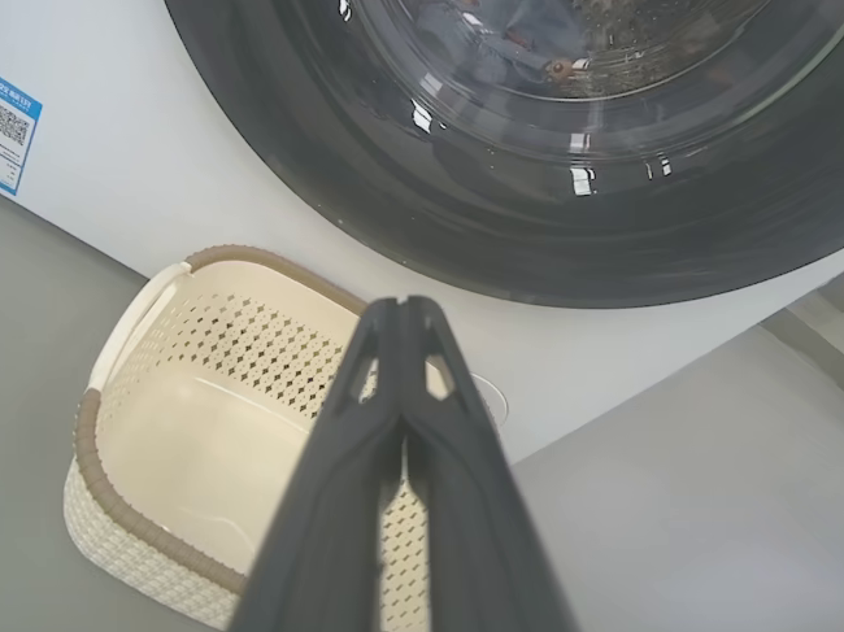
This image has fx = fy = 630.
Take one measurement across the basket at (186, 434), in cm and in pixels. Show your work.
Real size ≈ 24.0 cm
Edge pixels: (123, 581), (265, 252)
Size in the image = √((265 − 123)² + (581 − 252)²) = 358 px
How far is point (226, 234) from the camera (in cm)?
51.0
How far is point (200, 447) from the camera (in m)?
0.523
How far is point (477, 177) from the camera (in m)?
0.425
